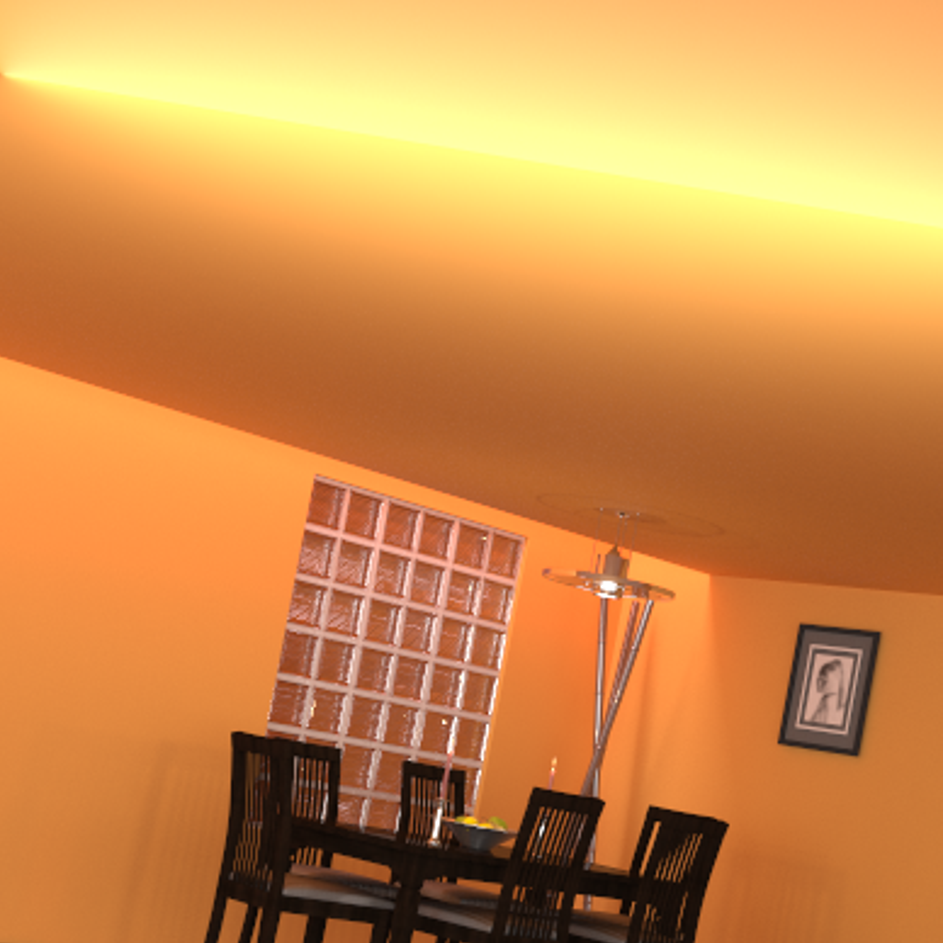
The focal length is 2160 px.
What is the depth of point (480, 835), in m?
6.654
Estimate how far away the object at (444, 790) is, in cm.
645.0
